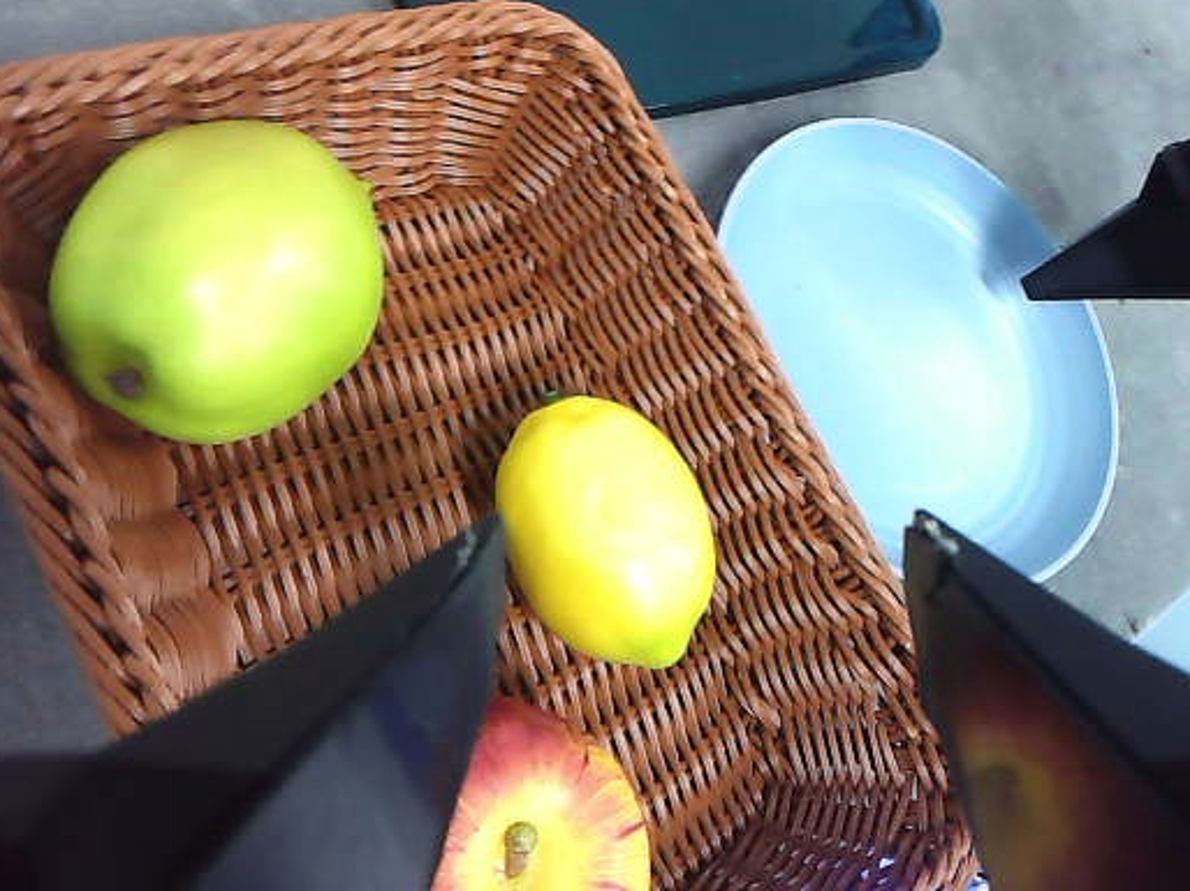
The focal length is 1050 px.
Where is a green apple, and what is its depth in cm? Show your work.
Pixel: (216, 278)
Opposite edges: (134, 423), (307, 135)
Apparent size = √((307 - 134)² + (423 - 135)²) = 336 px
Physical size ≈ 8.2 cm
Depth = focal length × physical size / apparent size = 1050 × 8.2 / 336 = 25.6 cm
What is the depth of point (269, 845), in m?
0.07
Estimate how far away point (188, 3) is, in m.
0.35
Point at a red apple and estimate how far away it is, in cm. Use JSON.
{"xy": [538, 799], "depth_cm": 23.4}
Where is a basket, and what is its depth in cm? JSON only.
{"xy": [714, 359], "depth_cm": 33.3}
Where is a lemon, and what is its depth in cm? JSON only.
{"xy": [610, 528], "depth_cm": 27.7}
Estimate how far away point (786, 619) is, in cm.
32.8
